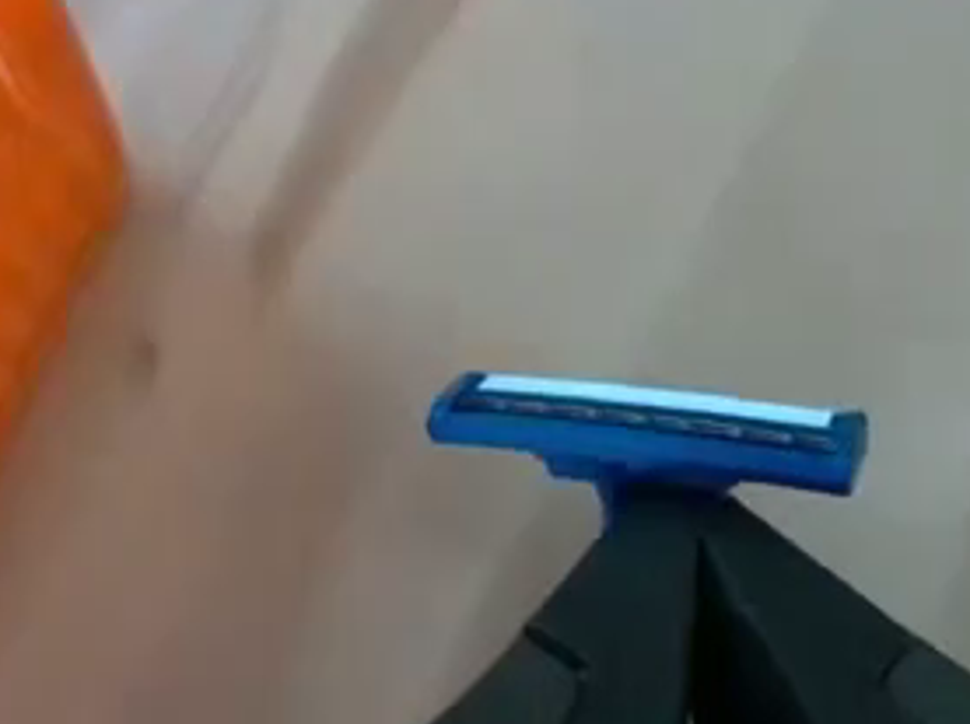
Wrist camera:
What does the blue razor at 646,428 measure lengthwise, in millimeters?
39 mm

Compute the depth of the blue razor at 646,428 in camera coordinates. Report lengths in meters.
0.099 m

